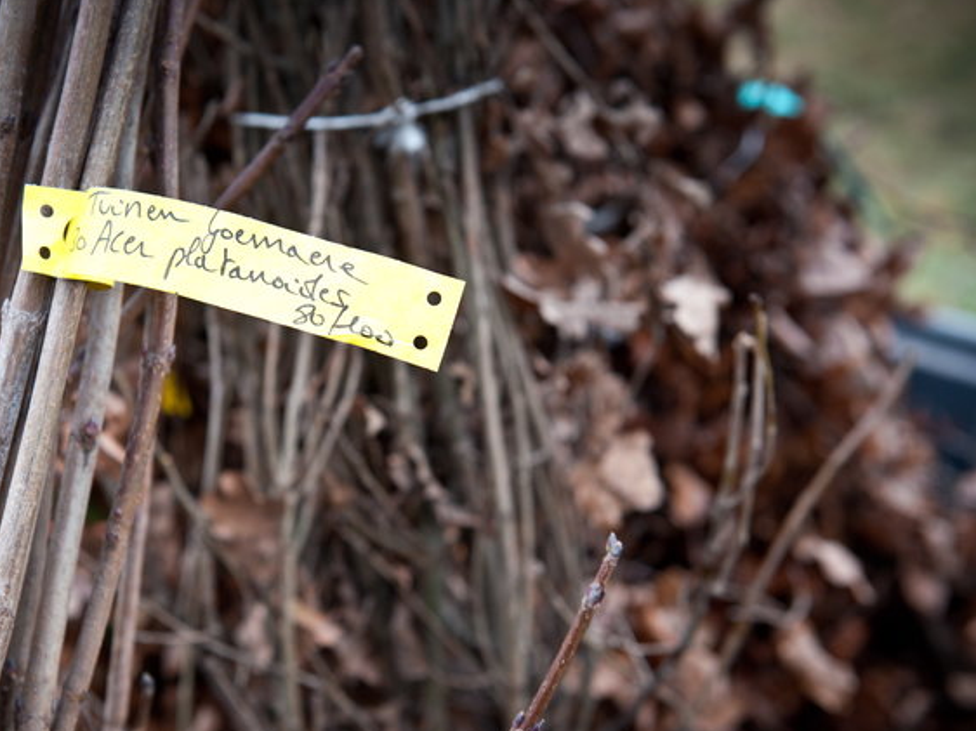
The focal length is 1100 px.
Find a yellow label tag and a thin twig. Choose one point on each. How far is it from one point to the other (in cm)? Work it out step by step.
Yellow label tag: pixel (242, 270), depth ~ 29.9 cm
Thin twig: pixel (803, 513), depth ~ 43.7 cm
Difference across the image ~ 22.4 cm
Depth difference = 43.7 - 29.9 = 13.8 cm
Straight-line distance = sqrt(difference across the image**2 + depth difference**2) = sqrt(22.4**2 + 13.8**2) = 26.3 cm
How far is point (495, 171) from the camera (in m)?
0.468
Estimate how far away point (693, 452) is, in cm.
61.0
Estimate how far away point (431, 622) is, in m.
0.483
